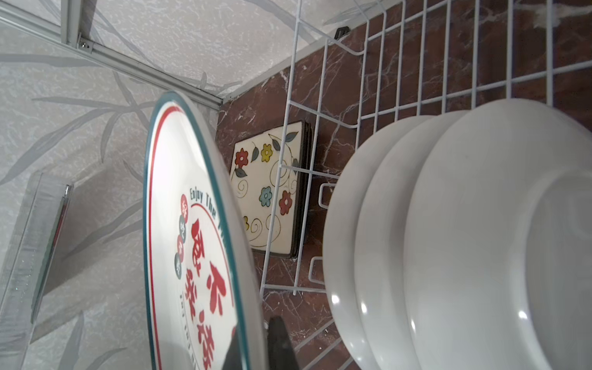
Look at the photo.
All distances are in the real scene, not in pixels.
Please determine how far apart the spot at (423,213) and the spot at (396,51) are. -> 12.2 inches
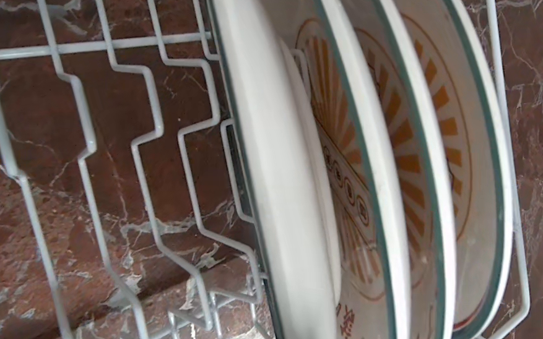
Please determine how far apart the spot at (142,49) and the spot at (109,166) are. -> 2.6 inches
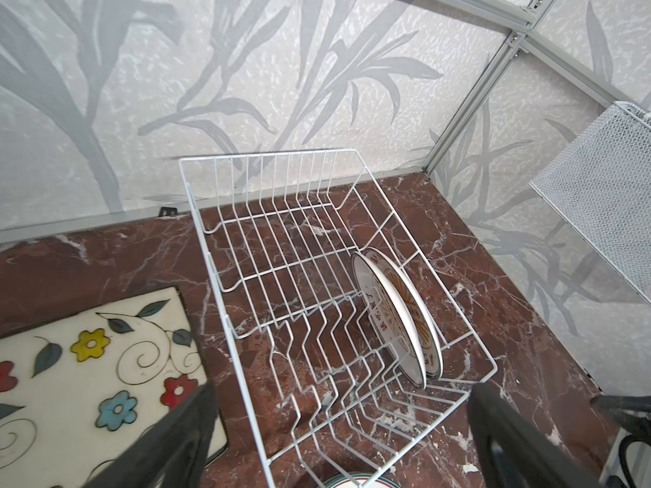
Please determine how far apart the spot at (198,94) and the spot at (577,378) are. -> 35.2 inches
